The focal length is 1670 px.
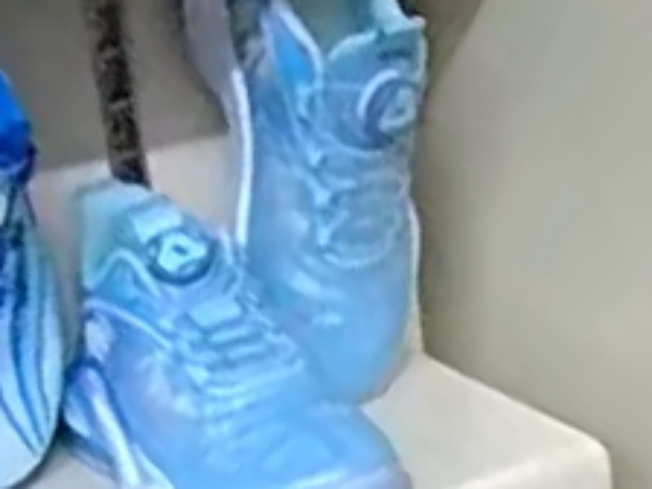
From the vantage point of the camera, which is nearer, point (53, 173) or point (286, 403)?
point (286, 403)

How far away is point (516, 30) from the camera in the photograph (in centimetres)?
77.7

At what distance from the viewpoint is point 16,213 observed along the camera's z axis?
0.672 meters

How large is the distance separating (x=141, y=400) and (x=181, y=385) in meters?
0.021

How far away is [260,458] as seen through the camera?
620mm

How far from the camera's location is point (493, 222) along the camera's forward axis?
83.5cm

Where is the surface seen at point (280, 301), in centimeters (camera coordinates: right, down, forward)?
(-2.0, 2.5, 73.9)

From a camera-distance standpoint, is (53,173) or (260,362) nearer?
(260,362)

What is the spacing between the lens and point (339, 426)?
621 millimetres

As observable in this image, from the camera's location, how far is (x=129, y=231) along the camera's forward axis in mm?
723

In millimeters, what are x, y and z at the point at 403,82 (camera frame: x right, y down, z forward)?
(33, -69, 713)

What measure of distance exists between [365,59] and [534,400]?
239 millimetres

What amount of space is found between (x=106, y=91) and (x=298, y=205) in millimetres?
119

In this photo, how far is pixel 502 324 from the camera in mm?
857

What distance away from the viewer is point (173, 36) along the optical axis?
785 mm

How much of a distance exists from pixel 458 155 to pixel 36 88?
0.692 feet

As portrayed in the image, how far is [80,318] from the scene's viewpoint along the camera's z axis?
0.738 meters

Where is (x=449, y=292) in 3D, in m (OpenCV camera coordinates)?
(0.065, 0.025, 0.872)

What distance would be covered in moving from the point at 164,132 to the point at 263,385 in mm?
196

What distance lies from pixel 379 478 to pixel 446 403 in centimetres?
24.5
